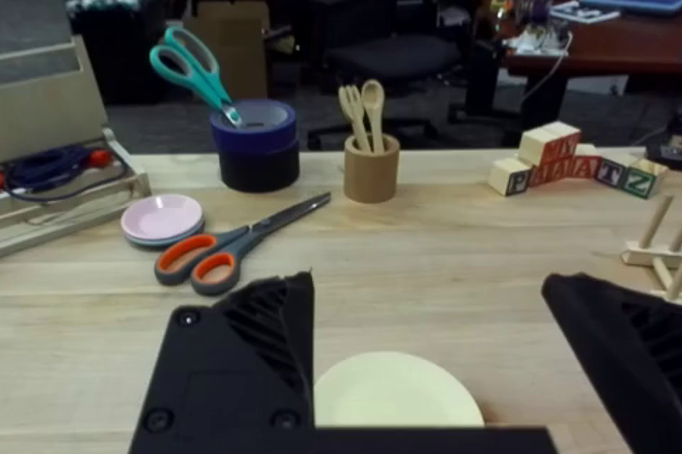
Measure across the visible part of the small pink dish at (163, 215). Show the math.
Real size ≈ 7.9 cm
Edges: (123, 217), (201, 217)
Size in pixels = 201 - 123 = 78 px
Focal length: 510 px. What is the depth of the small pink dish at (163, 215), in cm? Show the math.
Depth = focal length × real size / size in pixels = 510 × 7.9 / 78 = 51.7 cm
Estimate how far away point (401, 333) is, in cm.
40.3
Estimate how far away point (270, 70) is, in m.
3.276
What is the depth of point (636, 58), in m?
1.300
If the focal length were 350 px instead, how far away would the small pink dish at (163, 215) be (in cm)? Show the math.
Depth = focal length × real size / size in pixels = 350 × 7.9 / 78 = 35.4 cm
